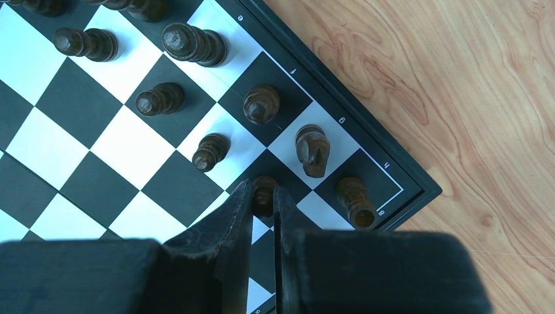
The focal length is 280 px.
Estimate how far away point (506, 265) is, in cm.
19.2
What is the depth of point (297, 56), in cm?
13.7
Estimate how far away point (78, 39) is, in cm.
11.7
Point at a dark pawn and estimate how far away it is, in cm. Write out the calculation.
Position in the image: (91, 44)
Opposite edges: (83, 56), (87, 29)
Span in pixels = √((87 − 83)² + (56 − 29)²) = 27 px
True span ≈ 1.3 cm
Depth = focal length × true span ÷ span in pixels = 280 × 1.3 ÷ 27 = 13.5 cm
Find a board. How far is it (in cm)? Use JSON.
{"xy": [103, 181], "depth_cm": 16.3}
